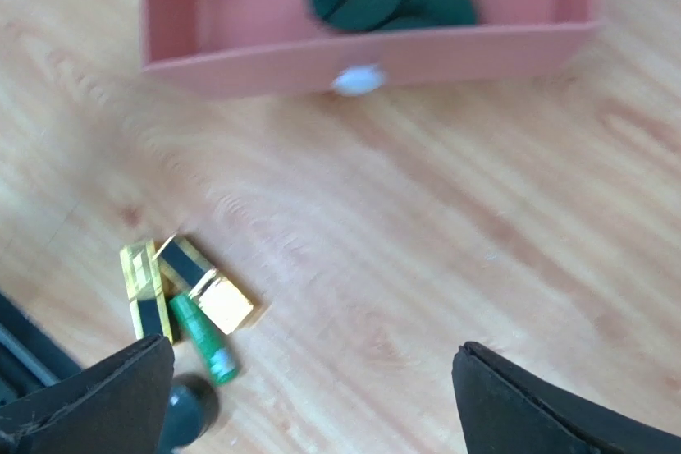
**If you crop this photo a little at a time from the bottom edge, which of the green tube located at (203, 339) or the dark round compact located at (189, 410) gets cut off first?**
The dark round compact

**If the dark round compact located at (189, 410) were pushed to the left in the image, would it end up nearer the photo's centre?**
No

